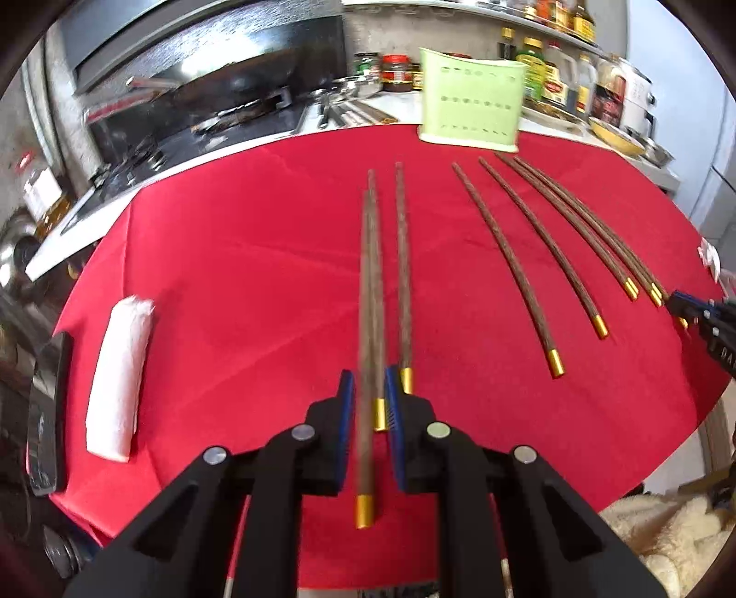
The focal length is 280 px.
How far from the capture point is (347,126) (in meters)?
0.395

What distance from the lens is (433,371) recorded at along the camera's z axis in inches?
5.65

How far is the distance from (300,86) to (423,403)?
0.874m

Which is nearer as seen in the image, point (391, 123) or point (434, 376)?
point (434, 376)

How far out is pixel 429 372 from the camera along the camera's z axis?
14.3 cm

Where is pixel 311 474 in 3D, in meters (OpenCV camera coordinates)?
(-0.015, 0.044, 0.065)

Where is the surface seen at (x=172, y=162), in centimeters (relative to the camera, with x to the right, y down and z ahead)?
(-38.5, -29.2, 40.7)

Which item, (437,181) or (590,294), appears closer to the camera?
(590,294)

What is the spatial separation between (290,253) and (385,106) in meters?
0.500

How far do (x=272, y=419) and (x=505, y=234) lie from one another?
21.2 cm

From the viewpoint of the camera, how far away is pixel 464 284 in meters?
0.176

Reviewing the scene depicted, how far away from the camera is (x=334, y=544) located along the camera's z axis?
3.71 inches

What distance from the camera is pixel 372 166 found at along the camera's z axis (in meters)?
0.284

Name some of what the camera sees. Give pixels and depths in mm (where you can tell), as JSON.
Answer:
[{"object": "pale green perforated utensil holder", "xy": [472, 108], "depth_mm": 278}, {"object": "stove", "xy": [178, 158], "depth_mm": 415}, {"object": "rolled white towel", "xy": [120, 377]}]

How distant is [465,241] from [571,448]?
160 mm

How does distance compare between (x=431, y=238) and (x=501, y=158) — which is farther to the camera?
(x=501, y=158)

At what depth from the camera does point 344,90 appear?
1.728 feet

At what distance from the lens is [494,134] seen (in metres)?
0.301
